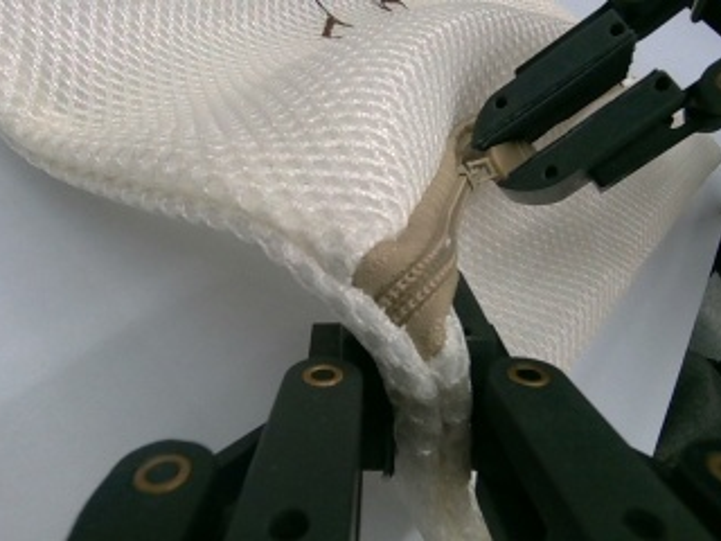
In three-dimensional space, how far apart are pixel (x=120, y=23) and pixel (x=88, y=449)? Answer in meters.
Roughly 0.101 metres in a straight line.
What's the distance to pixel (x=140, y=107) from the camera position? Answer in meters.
I'd say 0.108 metres.
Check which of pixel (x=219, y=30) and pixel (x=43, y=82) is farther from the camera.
Looks like pixel (x=219, y=30).
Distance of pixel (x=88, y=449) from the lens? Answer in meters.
It's roughly 0.089 metres from the lens.
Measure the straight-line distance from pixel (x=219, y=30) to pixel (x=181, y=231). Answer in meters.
It's about 0.074 metres.
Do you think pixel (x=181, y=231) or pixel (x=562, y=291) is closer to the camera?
Pixel (x=181, y=231) is closer.
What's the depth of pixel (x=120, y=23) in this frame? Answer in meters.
It's roughly 0.121 metres from the lens.
